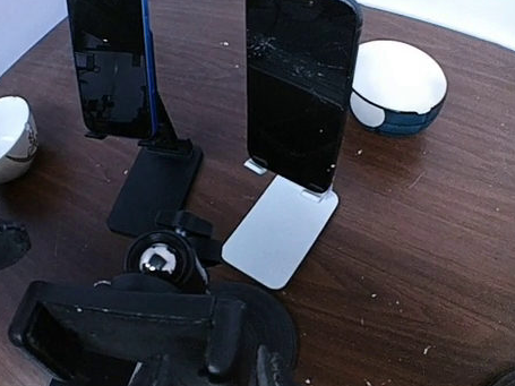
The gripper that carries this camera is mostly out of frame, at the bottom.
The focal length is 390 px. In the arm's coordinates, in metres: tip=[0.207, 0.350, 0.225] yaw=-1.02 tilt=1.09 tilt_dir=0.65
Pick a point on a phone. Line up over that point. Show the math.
Phone: pixel (303, 28)
Spot straight below the gripper: (213, 370)
Gap right in the image: about 0.051 m
Gap up in the image: about 0.169 m
Image right, in the arm's axes = (cos(yaw), sin(yaw)) = (cos(-1.02), sin(-1.02)) = (0.523, -0.852)
Image up, in the arm's axes = (-sin(yaw), cos(yaw)) = (0.852, 0.523)
Move = gap right * image right + gap up * image up = 0.051 * (0.523, -0.852) + 0.169 * (0.852, 0.523) = (0.171, 0.045) m
Target = tip + move = (0.207, 0.350) + (0.171, 0.045) = (0.378, 0.395) m
Distance to move = sqrt(0.171^2 + 0.045^2) = 0.177 m
Lined up before moving (within 0.02 m)? 0.177 >= 0.02, so no
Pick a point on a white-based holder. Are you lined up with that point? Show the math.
White-based holder: pixel (281, 229)
Spot straight below the gripper: (213, 370)
Gap right in the image: about 0.024 m
Gap up in the image: about 0.150 m
Image right, in the arm's axes = (cos(yaw), sin(yaw)) = (cos(-1.02), sin(-1.02)) = (0.523, -0.852)
Image up, in the arm's axes = (-sin(yaw), cos(yaw)) = (0.852, 0.523)
Move = gap right * image right + gap up * image up = 0.024 * (0.523, -0.852) + 0.150 * (0.852, 0.523) = (0.140, 0.058) m
Target = tip + move = (0.207, 0.350) + (0.140, 0.058) = (0.347, 0.408) m
Distance to move = sqrt(0.140^2 + 0.058^2) = 0.152 m
Lined up (within 0.02 m)? 0.152 >= 0.02, so no
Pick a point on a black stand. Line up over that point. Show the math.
Black stand: pixel (164, 170)
Spot straight below the gripper: (213, 370)
Gap right in the image: about -0.088 m
Gap up in the image: about 0.230 m
Image right, in the arm's axes = (cos(yaw), sin(yaw)) = (cos(-1.02), sin(-1.02)) = (0.523, -0.852)
Image up, in the arm's axes = (-sin(yaw), cos(yaw)) = (0.852, 0.523)
Move = gap right * image right + gap up * image up = -0.088 * (0.523, -0.852) + 0.230 * (0.852, 0.523) = (0.150, 0.195) m
Target = tip + move = (0.207, 0.350) + (0.150, 0.195) = (0.357, 0.545) m
Distance to move = sqrt(0.150^2 + 0.195^2) = 0.246 m
Lined up before moving (within 0.02 m)? 0.246 >= 0.02, so no
